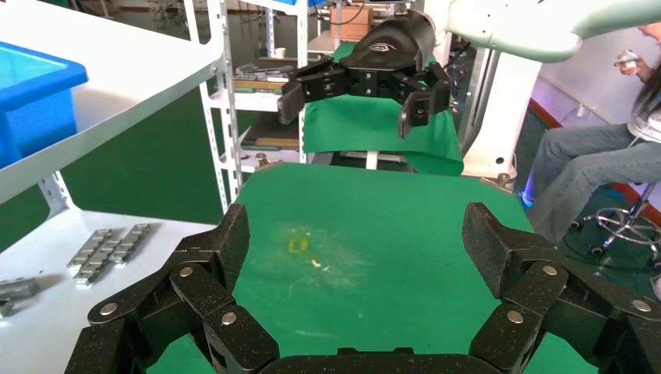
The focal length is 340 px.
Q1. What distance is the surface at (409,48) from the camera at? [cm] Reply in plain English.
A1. Maybe 32.3 cm.

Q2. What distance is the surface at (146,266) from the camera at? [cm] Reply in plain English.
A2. Maybe 64.2 cm.

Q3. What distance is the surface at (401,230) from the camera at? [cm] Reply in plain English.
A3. Maybe 61.1 cm.

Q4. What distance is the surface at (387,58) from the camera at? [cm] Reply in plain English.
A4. Maybe 31.2 cm.

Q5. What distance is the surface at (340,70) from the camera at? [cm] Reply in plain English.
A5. Maybe 31.1 cm.

